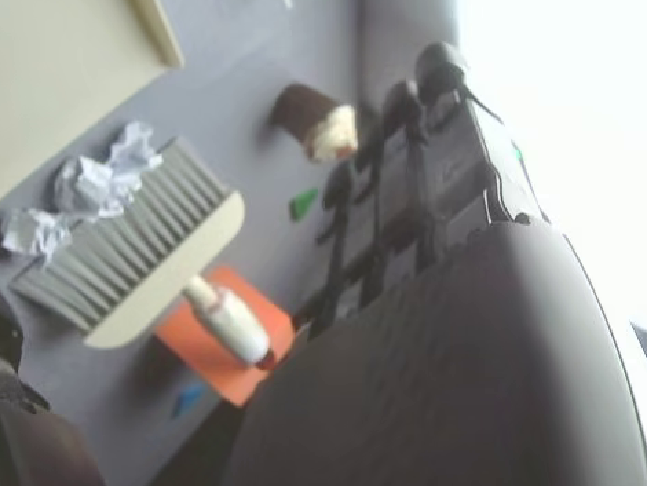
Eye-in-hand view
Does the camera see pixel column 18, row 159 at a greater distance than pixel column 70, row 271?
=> Nope
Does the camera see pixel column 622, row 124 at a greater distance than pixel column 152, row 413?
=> Nope
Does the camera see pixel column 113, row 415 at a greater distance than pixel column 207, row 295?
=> Yep
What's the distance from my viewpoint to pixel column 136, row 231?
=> About 0.341m
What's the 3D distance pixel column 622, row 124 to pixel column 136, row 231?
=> About 0.399m
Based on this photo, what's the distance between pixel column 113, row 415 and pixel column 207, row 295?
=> About 0.208m
